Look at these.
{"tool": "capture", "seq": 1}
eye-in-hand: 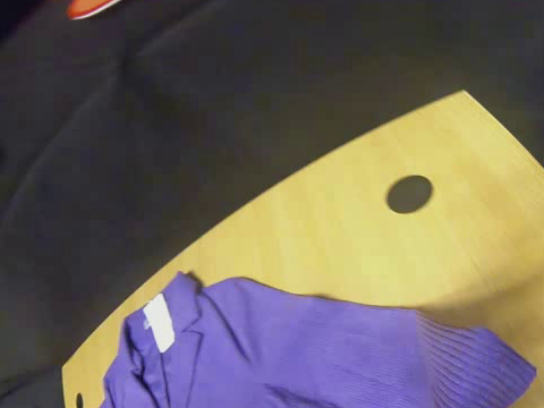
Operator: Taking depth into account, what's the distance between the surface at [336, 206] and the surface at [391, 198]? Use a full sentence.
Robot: The distance separating the surface at [336, 206] and the surface at [391, 198] is roughly 0.071 meters.
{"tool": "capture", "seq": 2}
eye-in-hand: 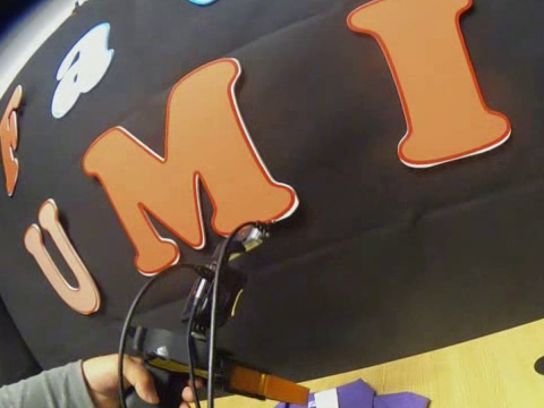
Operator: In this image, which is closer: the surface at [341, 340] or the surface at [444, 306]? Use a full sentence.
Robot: Out of the surface at [341, 340] and the surface at [444, 306], closest to the camera is the surface at [444, 306].
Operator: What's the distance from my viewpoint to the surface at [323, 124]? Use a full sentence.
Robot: Seen from the camera, the surface at [323, 124] lies at a depth of 0.485 meters.
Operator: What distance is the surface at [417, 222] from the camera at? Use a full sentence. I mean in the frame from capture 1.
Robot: The surface at [417, 222] appears at a camera distance of 0.344 meters.
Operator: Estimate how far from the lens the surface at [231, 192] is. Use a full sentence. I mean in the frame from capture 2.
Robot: From the lens, the surface at [231, 192] is about 0.553 meters away.
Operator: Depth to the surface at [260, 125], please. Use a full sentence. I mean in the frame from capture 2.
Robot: The photo places the surface at [260, 125] at a depth of 0.508 meters.
